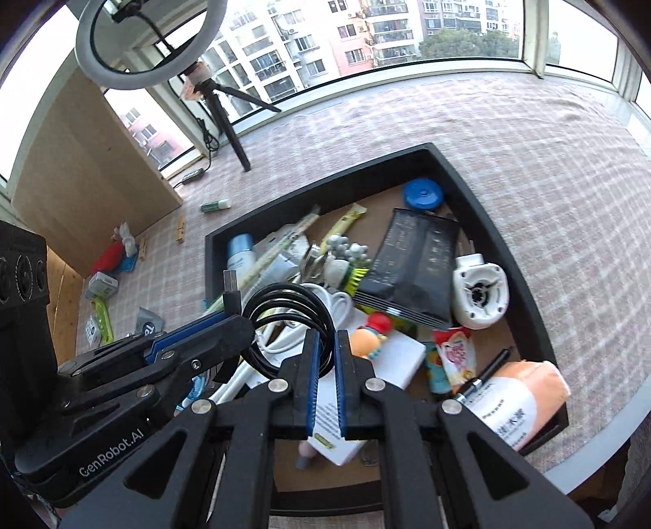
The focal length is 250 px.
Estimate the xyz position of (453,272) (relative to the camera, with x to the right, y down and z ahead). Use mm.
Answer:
(113, 2, 202)

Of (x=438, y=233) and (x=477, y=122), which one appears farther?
(x=477, y=122)

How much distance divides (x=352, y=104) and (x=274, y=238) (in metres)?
0.32

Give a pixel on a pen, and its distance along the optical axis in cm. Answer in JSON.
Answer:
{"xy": [486, 376], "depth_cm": 18.0}

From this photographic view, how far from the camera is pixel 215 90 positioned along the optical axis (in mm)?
309

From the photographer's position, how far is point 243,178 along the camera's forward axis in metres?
0.41

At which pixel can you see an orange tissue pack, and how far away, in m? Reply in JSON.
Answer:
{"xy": [517, 394], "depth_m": 0.117}

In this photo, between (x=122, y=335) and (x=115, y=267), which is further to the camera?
(x=115, y=267)

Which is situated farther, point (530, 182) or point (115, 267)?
point (115, 267)

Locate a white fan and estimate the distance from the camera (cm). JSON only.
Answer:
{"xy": [480, 291], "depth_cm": 19.2}

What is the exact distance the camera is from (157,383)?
72 mm

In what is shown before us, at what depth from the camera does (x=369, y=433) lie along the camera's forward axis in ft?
0.21

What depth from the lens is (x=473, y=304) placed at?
0.19 metres

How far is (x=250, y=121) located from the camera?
0.46 m

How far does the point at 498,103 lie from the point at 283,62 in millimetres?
437

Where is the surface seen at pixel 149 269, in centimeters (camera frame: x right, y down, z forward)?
(-35.2, -0.4, 40.7)

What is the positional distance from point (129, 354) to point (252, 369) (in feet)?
0.41

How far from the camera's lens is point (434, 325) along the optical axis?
0.586ft

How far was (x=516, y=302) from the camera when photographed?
7.09 inches

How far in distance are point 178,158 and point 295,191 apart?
0.44 meters

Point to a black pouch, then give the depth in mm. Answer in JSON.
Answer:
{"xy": [411, 268], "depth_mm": 210}
